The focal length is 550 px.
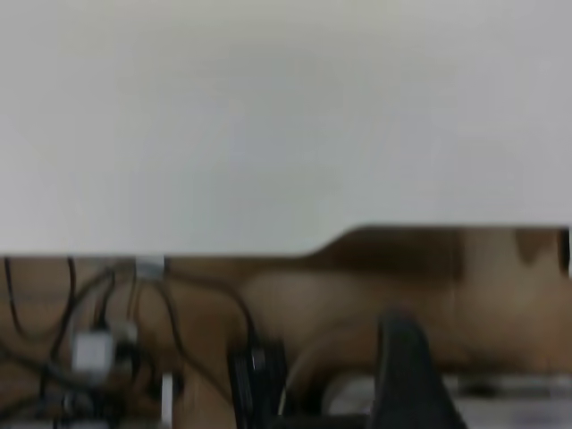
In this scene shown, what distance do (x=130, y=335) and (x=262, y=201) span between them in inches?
26.94

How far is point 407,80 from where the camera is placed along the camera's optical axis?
45.9 cm

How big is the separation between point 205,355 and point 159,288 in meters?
0.152

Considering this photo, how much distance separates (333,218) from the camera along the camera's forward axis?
44.7 centimetres

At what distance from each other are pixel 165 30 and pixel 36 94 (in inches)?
4.54

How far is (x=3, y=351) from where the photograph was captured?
1.032 meters

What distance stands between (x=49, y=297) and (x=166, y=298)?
0.225 m

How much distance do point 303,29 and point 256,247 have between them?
0.607 feet

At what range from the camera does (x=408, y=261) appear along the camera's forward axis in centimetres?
103.2

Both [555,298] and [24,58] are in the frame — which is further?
[555,298]

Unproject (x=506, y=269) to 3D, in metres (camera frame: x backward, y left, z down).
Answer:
(-1.036, -0.402, 0.091)

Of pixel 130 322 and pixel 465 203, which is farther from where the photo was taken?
pixel 130 322

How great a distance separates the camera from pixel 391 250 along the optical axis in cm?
103.4

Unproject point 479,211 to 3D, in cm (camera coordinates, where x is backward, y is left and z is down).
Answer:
(-45.4, -15.5, -0.8)

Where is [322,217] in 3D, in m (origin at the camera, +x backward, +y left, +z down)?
(-0.447, -0.025, -0.003)

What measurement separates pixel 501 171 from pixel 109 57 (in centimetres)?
33.5

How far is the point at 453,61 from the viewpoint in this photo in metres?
0.462

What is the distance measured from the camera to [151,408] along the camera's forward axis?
1.015 meters

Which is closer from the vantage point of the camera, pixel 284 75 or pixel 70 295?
pixel 284 75

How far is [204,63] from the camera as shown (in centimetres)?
45.1

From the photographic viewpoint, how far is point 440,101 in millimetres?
459
